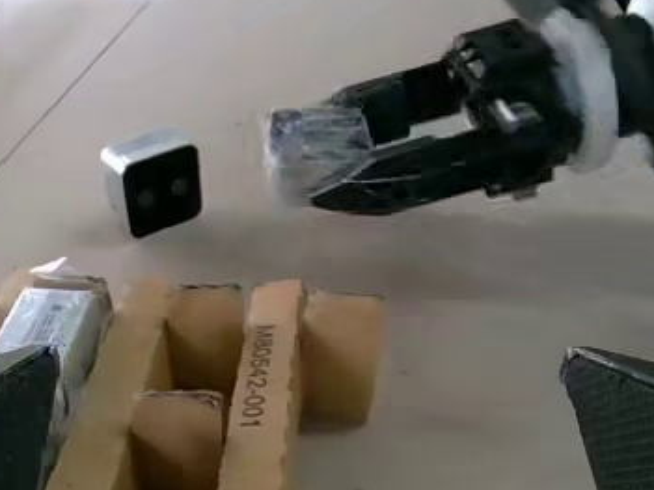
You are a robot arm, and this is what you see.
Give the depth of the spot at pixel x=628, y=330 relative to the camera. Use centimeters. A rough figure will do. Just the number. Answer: 28
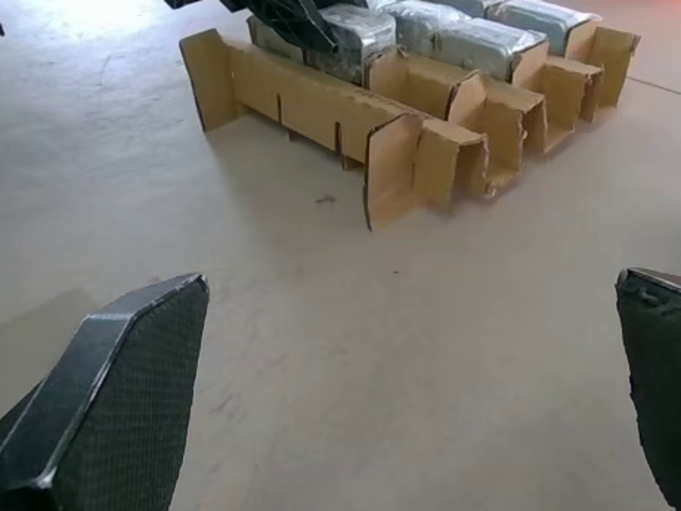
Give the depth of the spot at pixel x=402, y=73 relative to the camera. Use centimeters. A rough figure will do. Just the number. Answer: 29
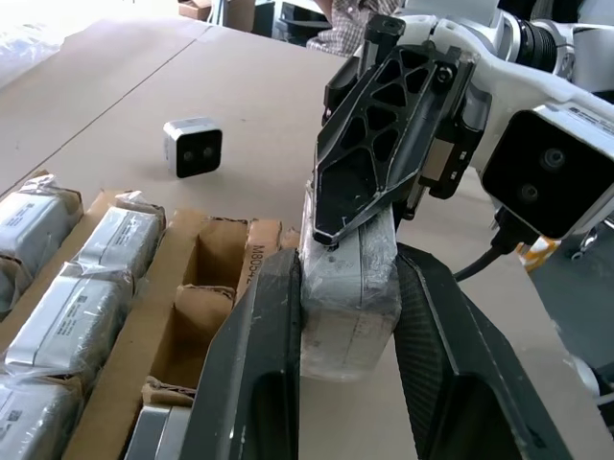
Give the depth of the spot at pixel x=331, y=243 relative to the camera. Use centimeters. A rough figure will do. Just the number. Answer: 8
